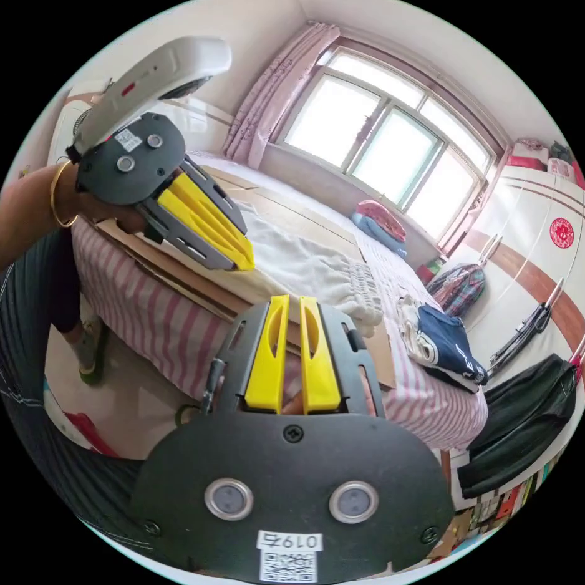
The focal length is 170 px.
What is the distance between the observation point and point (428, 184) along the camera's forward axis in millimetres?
2335

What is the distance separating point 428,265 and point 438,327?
9.728ft

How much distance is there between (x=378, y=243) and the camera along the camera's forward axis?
76.92 inches

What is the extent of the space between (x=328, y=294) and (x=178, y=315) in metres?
0.33

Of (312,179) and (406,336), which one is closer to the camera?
(406,336)

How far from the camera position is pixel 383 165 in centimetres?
242.5

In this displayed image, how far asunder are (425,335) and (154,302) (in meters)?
0.82

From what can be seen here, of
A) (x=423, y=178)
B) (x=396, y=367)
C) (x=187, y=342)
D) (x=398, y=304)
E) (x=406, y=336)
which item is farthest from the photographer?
(x=423, y=178)

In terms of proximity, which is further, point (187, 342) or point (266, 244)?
point (266, 244)

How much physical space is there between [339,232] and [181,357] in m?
1.22

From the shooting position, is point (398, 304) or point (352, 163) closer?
point (398, 304)

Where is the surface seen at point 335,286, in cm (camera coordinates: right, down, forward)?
(10.4, -1.5, 41.2)

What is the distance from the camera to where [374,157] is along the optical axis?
2387 mm

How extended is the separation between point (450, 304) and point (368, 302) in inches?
90.00

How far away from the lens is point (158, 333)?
1.071 ft

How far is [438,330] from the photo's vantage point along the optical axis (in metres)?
0.57

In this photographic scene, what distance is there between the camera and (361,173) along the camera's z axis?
257.8 centimetres

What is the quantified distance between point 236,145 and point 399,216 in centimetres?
305.8

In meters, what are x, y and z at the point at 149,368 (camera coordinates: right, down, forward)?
(-0.773, 0.399, 0.699)

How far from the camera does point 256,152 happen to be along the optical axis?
233.0 centimetres

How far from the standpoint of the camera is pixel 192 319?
0.31 meters

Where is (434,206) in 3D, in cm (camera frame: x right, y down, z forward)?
(277.0, -170.7, 251.9)

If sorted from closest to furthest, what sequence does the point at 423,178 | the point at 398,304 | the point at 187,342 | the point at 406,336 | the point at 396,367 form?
1. the point at 187,342
2. the point at 396,367
3. the point at 406,336
4. the point at 398,304
5. the point at 423,178
